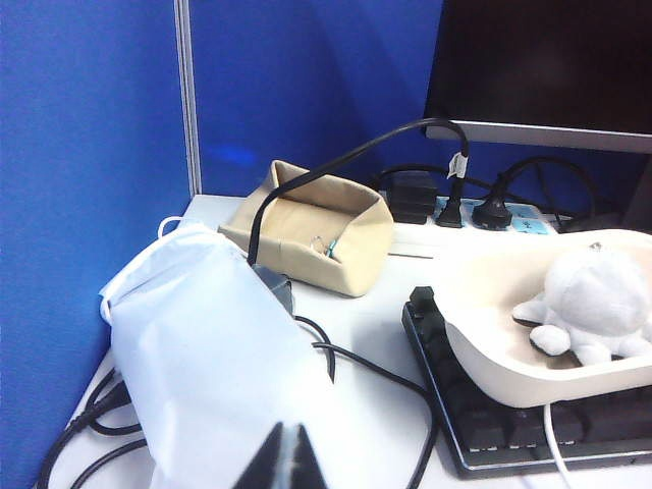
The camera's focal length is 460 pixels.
Input: Checking: how far is the spot at pixel [102, 392] from my camera right now, in centimeters?
Output: 29.4 cm.
Input: Which one's nearer, the spot at pixel [337, 144] or the spot at pixel [573, 357]?
Output: The spot at pixel [573, 357].
Input: Find the depth of the spot at pixel [259, 132]. I need it in centimeters.
Output: 54.0 cm.
Input: depth from camera for the spot at pixel [542, 20]
I need it in centimeters.
Output: 35.0 cm.
